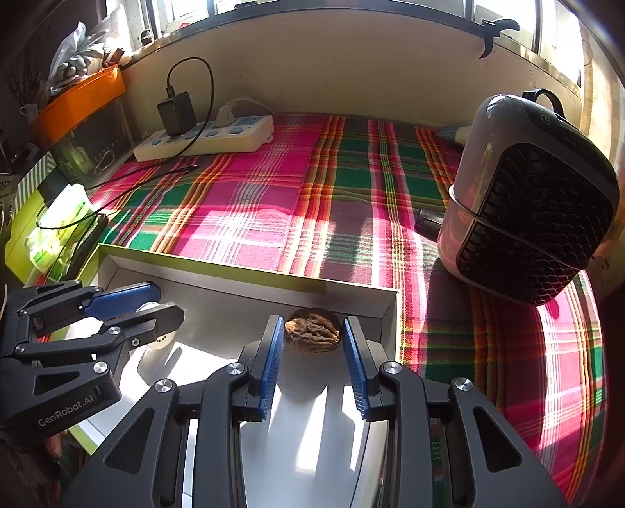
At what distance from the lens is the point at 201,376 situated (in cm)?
12.5

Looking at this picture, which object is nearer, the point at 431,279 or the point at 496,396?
the point at 496,396

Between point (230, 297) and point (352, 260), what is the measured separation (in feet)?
0.297

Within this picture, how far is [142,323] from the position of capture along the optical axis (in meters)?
0.106

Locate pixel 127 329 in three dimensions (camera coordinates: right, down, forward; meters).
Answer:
(-0.097, 0.036, 0.097)

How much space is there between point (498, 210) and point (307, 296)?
11.8 centimetres

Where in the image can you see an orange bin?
(78, 102)

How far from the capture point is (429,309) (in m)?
0.145

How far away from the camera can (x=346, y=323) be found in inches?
4.35

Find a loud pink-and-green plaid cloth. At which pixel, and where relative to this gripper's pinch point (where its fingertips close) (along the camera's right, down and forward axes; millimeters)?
(274, 203), offset (-34, -89, 83)

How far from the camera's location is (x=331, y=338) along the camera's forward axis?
0.108 metres

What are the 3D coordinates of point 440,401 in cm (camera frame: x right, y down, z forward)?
(4.4, 4.7, 6.2)

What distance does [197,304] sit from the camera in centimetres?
15.4

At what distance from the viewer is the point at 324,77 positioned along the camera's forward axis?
0.299 meters

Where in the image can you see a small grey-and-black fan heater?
(531, 203)

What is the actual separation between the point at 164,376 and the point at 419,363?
0.162 metres

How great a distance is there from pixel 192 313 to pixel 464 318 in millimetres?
188

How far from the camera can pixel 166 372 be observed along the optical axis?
0.125m

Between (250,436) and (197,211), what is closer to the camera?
(250,436)

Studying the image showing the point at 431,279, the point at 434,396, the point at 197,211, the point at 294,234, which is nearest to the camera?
the point at 434,396
